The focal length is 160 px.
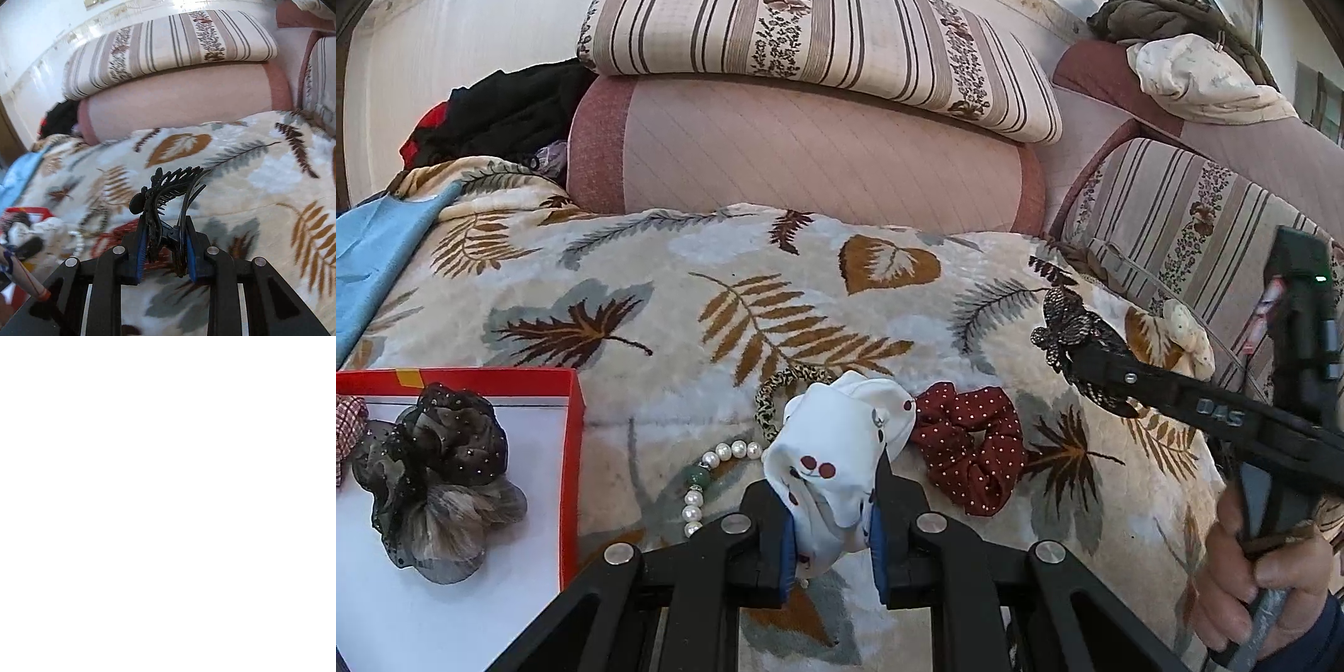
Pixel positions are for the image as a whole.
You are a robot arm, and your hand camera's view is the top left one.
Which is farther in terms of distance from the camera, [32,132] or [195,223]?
[32,132]

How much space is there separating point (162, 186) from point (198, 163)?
182 mm

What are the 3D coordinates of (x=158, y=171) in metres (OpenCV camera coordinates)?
(-0.009, 0.003, 0.145)

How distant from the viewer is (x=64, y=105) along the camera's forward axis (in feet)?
2.129

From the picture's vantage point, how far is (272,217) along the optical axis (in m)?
0.174

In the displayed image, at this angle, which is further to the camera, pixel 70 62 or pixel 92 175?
pixel 70 62

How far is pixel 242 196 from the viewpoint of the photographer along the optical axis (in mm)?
218

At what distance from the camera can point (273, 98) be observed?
0.390 metres

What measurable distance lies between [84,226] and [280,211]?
12.60 inches

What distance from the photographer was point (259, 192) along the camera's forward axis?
0.697 feet

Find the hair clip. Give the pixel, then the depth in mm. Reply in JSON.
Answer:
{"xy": [166, 185], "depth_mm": 133}

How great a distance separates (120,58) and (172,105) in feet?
0.743

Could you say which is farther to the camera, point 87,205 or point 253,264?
point 87,205

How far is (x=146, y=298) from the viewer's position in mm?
137

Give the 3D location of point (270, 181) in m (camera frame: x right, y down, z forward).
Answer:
(0.168, 0.020, 0.219)

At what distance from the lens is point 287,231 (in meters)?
0.152

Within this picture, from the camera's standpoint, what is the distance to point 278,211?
0.177 metres

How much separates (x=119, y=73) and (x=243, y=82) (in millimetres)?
370
